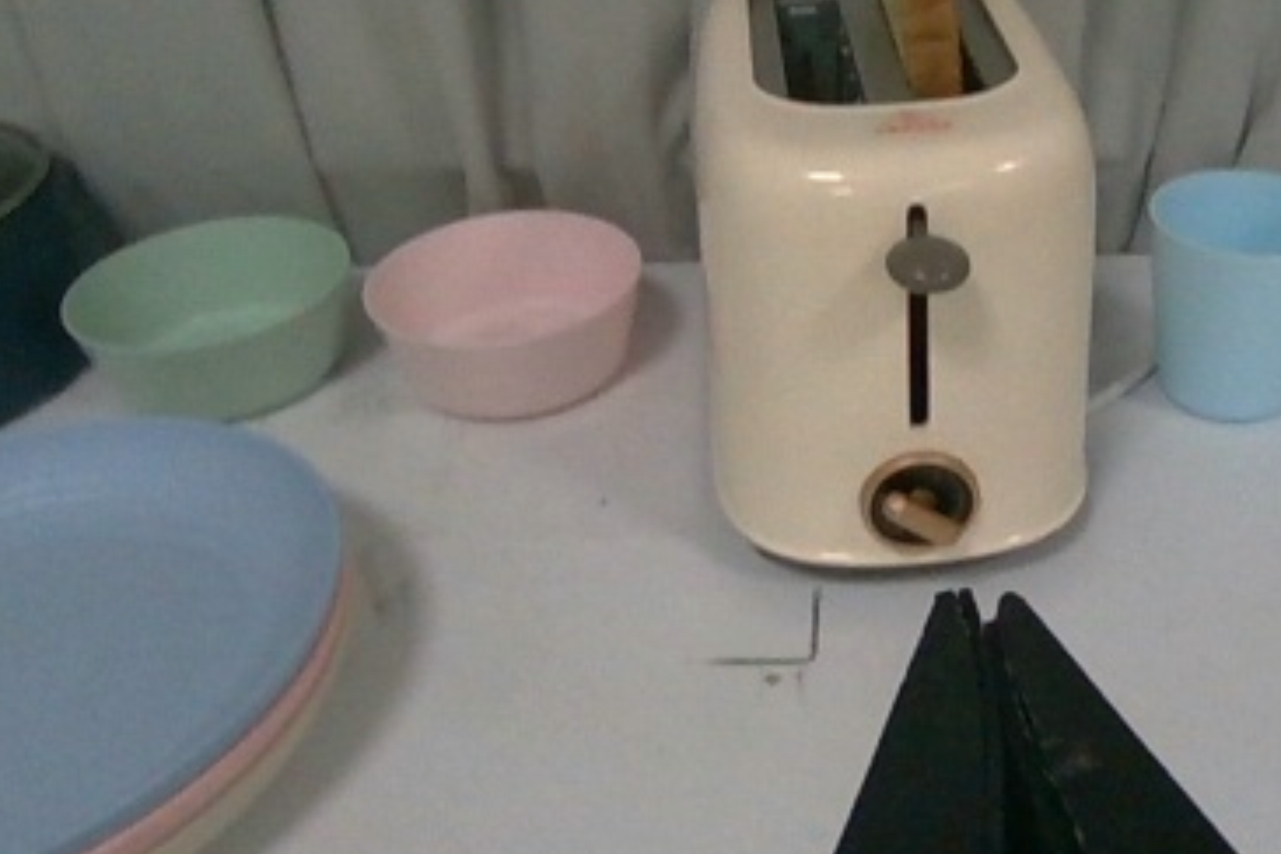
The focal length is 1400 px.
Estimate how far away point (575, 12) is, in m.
0.601
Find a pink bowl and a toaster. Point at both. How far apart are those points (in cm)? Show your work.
Pink bowl: pixel (502, 309), depth ≈ 64.5 cm
Toaster: pixel (897, 239), depth ≈ 42.0 cm
Offset across the image ≈ 17.0 cm
Depth offset = 64.5 - 42.0 = 22.5 cm
Distance = √(offset across the image² + depth offset²) = √(17.0² + 22.5²) = 28.2 cm
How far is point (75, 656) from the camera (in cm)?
45.8
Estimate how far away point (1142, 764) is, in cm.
7.8
